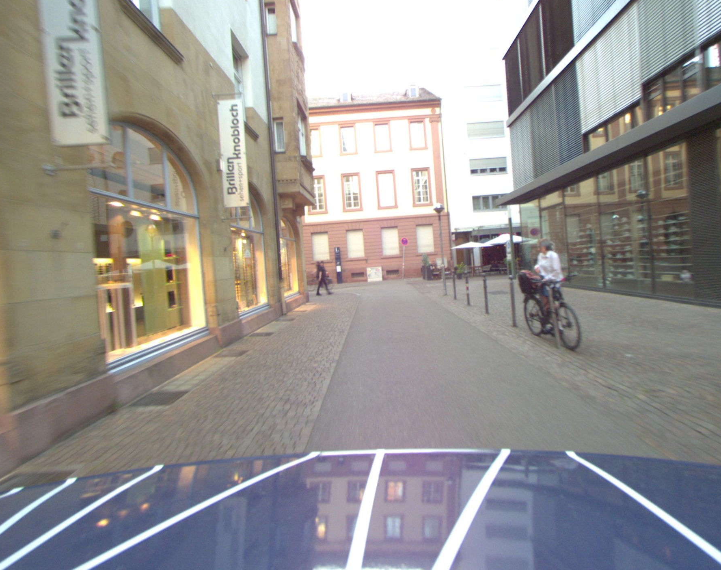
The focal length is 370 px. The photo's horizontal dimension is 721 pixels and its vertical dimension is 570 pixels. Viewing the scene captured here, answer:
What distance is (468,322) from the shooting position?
936cm

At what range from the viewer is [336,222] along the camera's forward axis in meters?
28.5

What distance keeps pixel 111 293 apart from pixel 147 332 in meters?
2.06

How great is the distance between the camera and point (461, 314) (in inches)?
425

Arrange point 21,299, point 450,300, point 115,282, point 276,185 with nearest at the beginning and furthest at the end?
point 21,299 → point 115,282 → point 276,185 → point 450,300

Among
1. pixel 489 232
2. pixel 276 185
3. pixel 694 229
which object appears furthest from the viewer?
pixel 489 232

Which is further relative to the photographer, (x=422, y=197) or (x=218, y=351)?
(x=422, y=197)

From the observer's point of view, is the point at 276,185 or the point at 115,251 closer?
the point at 115,251

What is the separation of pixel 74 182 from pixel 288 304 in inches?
374

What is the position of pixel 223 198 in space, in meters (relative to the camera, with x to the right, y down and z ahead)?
(-2.74, -1.75, 7.52)

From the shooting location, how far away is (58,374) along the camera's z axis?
147 inches

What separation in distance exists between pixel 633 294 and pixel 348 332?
25.8 feet

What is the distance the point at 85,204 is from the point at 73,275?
3.14ft

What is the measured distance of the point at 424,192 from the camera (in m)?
28.4

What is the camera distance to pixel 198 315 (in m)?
7.05

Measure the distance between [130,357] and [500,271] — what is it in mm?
25364

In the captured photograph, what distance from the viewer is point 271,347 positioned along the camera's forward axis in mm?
7781

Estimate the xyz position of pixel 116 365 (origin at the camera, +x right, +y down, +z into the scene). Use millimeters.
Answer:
(-3048, 1005, 4897)

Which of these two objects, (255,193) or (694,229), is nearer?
(694,229)

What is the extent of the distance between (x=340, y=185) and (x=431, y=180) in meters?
7.08

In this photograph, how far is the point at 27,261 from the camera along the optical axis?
11.4ft

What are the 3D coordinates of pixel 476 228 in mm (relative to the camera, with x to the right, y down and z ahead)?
(9074, -4392, 28015)

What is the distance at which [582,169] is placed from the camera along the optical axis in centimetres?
1024
